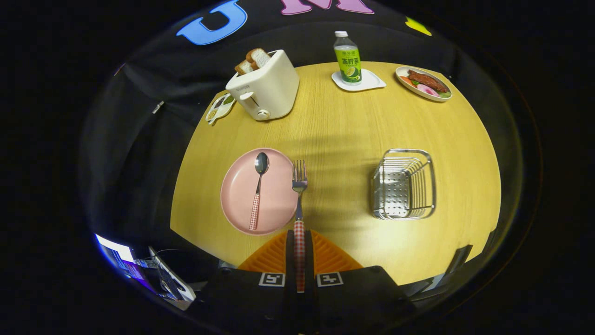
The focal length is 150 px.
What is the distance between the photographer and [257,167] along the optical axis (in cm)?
33.7

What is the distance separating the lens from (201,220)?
0.364m

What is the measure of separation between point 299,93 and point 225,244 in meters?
0.540

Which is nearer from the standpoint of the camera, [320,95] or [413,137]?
[413,137]

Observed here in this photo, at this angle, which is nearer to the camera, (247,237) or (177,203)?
(247,237)

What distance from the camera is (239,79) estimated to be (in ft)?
0.872

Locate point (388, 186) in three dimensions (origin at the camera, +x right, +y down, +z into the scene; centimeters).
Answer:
(15.8, 2.7, 24.4)

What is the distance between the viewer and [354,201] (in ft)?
0.856

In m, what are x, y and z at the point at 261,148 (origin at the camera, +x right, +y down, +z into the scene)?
(-0.092, -0.066, 0.339)

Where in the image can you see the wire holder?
(404, 184)

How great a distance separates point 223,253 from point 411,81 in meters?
0.780

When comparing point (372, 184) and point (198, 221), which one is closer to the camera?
point (372, 184)

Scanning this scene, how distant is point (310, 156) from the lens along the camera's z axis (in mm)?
324

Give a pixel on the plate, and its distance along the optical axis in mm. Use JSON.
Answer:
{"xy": [237, 199], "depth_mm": 333}

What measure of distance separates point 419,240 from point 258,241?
0.326 m

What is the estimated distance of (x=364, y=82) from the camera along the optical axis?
0.337m

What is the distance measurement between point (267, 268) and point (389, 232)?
0.754ft

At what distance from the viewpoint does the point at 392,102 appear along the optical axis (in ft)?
0.971

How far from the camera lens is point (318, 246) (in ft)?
0.358
